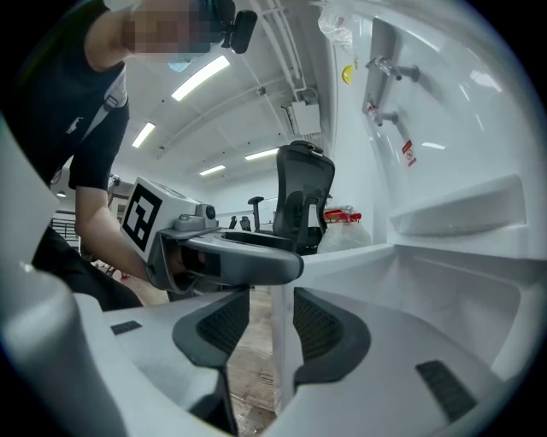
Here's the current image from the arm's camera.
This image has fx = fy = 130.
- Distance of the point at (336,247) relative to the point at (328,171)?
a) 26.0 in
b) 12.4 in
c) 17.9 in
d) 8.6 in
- a
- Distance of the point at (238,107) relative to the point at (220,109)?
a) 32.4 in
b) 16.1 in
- b
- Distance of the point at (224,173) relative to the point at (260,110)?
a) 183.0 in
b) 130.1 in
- b
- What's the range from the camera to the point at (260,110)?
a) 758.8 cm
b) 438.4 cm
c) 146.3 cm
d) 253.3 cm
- d
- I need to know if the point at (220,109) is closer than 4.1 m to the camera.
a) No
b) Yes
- b
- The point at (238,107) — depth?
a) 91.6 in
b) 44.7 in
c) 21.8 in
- a
